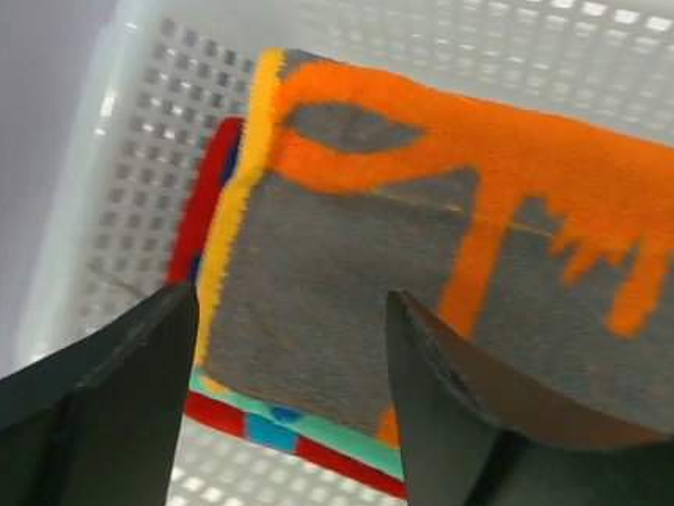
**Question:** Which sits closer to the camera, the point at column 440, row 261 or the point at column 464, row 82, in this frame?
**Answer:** The point at column 440, row 261.

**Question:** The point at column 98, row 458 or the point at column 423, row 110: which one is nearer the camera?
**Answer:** The point at column 98, row 458.

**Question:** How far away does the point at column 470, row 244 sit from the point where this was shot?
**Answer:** 0.206 meters.

